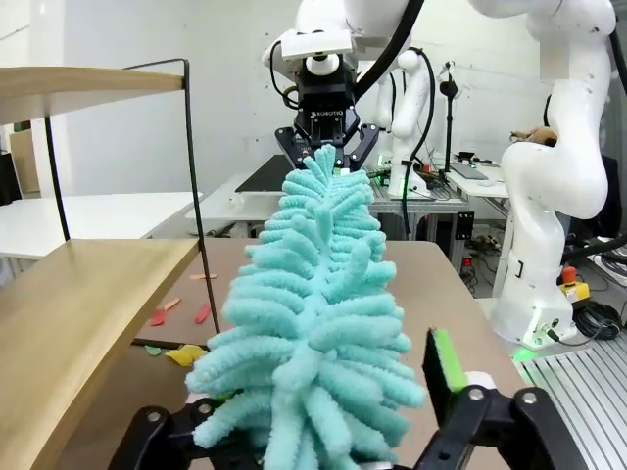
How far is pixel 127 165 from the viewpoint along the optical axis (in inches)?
79.32

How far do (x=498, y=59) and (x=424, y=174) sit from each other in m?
2.082

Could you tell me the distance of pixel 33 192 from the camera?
1.593m

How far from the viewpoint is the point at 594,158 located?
0.462 metres

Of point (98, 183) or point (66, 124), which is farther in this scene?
point (98, 183)

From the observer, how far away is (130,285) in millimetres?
287

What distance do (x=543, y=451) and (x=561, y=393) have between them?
2.031ft

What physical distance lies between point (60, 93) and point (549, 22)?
0.729 metres

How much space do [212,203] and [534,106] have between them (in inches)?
129.15

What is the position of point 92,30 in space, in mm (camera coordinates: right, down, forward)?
(-1210, -1146, 1417)

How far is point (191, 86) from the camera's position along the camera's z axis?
118.10 inches

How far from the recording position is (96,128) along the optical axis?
1654mm

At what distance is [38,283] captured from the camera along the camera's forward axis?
280mm

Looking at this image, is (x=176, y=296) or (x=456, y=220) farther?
(x=456, y=220)

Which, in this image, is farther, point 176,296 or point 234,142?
point 234,142

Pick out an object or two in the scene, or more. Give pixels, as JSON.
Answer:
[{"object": "fluff", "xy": [313, 295]}]

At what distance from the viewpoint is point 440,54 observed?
2869 mm

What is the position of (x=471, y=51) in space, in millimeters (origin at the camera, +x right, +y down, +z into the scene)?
(1508, -1815, 2833)
